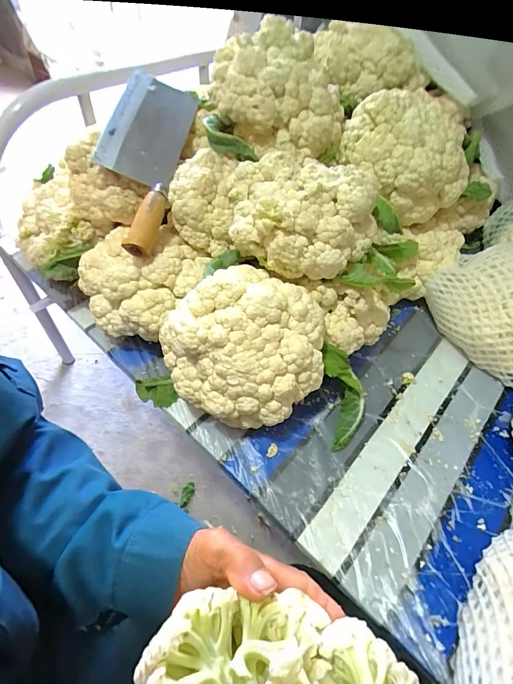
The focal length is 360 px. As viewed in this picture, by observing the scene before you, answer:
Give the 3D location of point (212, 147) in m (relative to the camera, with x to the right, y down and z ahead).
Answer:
(-0.058, -0.255, 0.475)

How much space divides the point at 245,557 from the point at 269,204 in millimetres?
328

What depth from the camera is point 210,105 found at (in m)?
0.490

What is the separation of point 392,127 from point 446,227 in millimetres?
186

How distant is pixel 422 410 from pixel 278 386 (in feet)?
0.747

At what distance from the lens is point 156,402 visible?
1.536 ft

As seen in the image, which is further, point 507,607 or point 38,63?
point 38,63

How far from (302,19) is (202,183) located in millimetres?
709

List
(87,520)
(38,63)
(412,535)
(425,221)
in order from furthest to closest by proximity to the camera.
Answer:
(38,63) → (425,221) → (412,535) → (87,520)

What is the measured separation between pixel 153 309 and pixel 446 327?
426 mm

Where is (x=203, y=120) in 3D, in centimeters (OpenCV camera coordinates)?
(-7.1, -29.6, 48.5)

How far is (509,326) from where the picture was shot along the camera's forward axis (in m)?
0.475

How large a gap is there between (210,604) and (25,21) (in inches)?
71.50

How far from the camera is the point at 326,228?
40.1cm

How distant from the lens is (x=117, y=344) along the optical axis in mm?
519

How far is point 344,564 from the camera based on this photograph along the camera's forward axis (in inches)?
14.71

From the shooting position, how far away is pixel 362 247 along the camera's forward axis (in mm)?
436

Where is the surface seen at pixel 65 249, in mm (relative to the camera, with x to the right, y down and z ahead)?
(-260, -126, 494)

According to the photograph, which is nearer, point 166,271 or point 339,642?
point 339,642

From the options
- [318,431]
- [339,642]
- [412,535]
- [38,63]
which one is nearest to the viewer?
[339,642]

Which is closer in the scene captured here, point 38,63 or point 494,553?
point 494,553

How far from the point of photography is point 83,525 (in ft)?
0.916

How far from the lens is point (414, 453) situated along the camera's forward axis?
0.452 m
